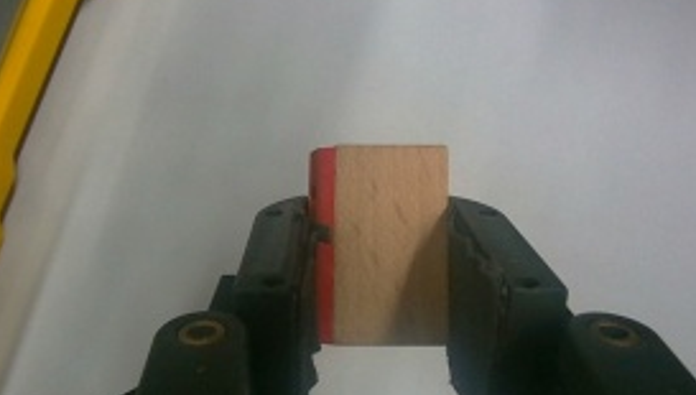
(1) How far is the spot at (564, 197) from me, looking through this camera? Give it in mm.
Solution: 227 mm
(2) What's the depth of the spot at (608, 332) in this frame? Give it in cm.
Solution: 6.7 cm
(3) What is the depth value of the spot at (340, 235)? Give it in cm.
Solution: 8.7 cm
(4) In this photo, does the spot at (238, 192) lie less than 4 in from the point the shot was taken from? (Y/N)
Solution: N
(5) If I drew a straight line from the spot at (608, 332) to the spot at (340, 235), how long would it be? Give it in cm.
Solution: 4.0 cm
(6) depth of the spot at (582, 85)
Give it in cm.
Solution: 23.9 cm
